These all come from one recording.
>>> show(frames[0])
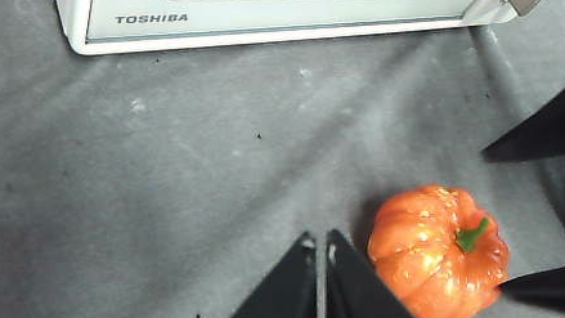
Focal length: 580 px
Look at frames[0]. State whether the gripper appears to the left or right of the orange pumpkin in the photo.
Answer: left
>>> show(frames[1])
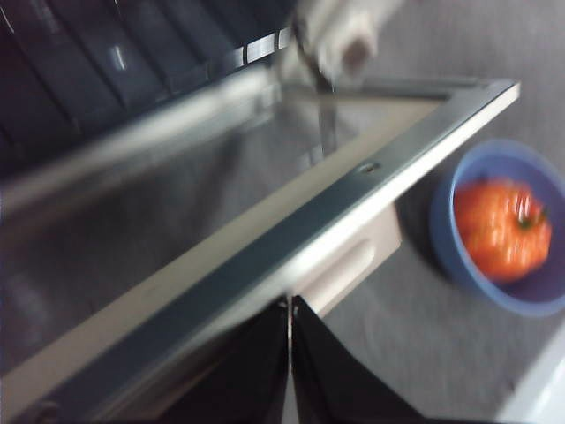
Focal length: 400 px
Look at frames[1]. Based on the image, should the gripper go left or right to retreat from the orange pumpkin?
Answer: left
